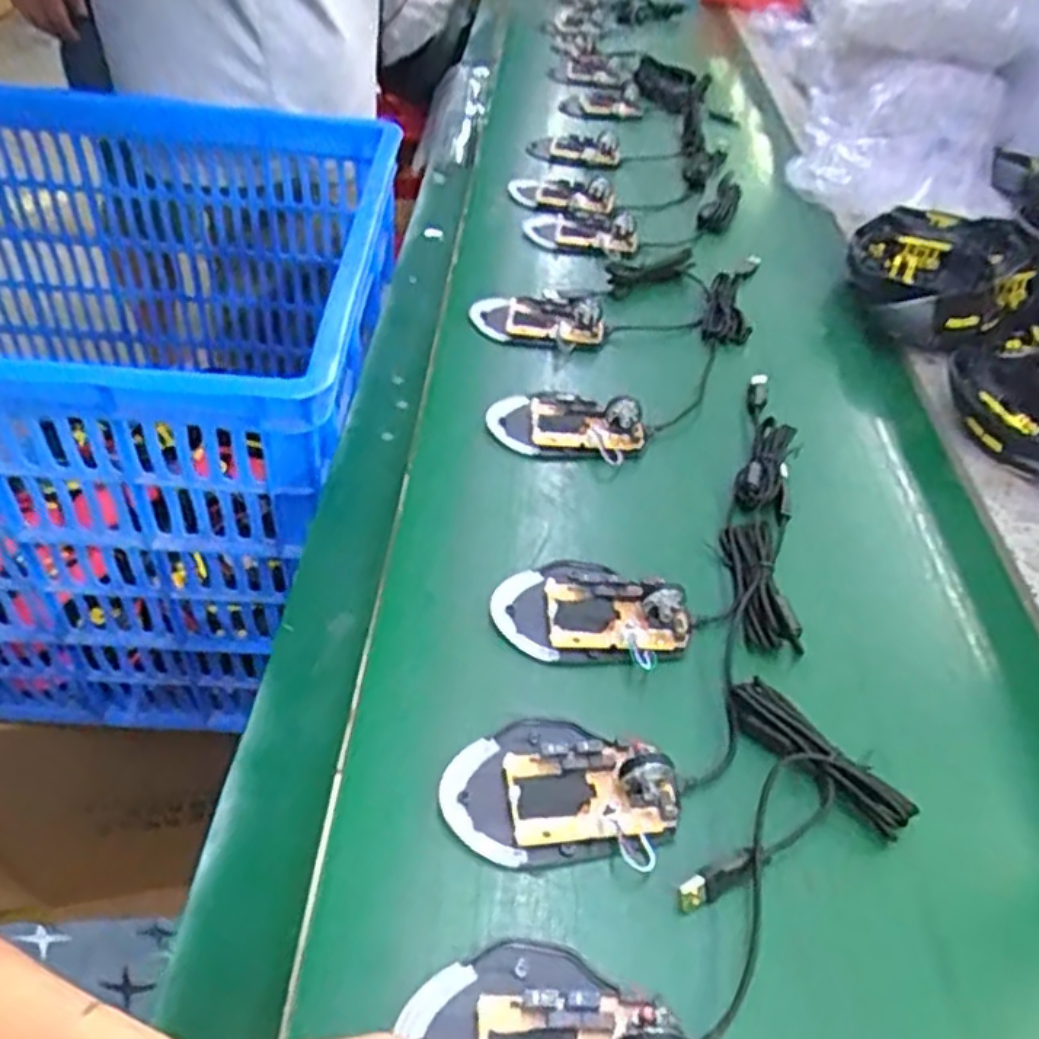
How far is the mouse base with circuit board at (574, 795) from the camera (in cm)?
40.2
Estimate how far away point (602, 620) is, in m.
0.47
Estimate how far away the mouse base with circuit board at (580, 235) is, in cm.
83.2
